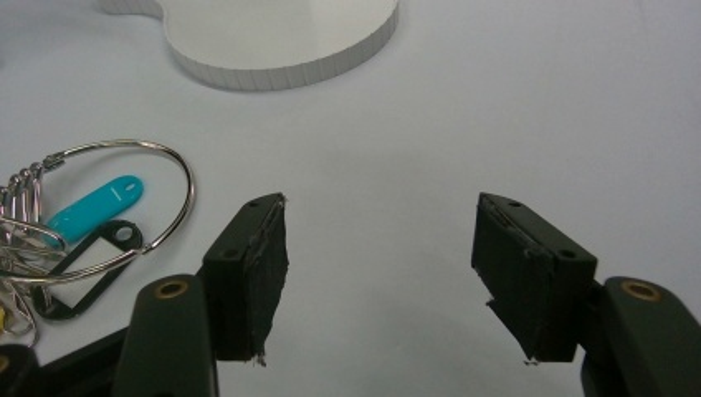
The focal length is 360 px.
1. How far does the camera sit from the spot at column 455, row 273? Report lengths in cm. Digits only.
15.2
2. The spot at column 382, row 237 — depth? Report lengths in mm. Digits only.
164
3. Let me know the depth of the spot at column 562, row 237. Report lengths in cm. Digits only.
7.6
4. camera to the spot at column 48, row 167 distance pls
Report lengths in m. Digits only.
0.183
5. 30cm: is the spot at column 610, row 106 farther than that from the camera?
nope
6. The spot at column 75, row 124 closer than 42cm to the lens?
yep
